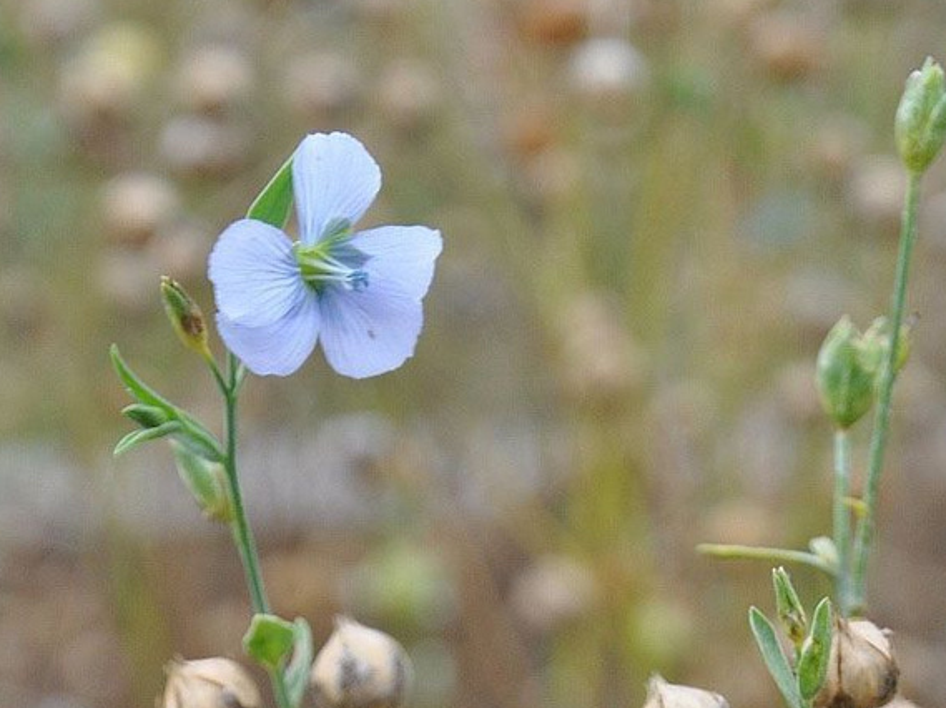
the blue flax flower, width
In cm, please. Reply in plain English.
Side to side, the width of the blue flax flower is about 1.7 centimeters.
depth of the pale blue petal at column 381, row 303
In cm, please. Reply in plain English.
In camera coordinates, the pale blue petal at column 381, row 303 has a depth of 22.9 centimeters.
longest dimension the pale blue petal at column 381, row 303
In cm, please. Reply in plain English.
End to end, the pale blue petal at column 381, row 303 spans about 1.2 centimeters.
